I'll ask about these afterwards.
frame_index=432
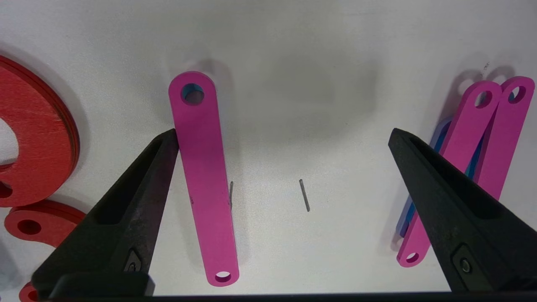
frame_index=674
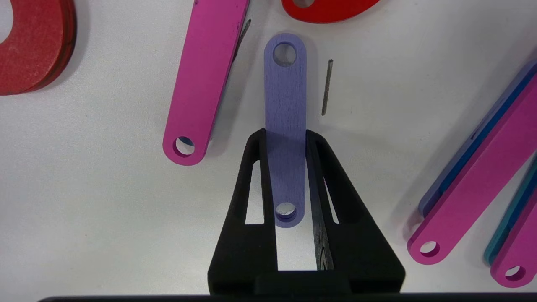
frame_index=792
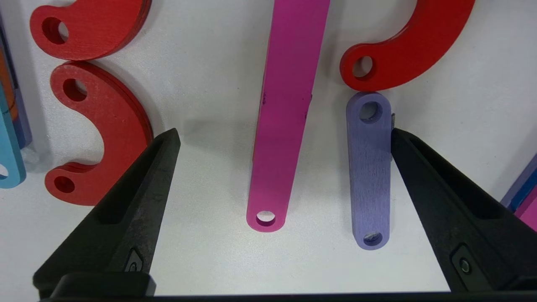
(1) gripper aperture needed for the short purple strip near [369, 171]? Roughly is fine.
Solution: Approximately 19 millimetres.
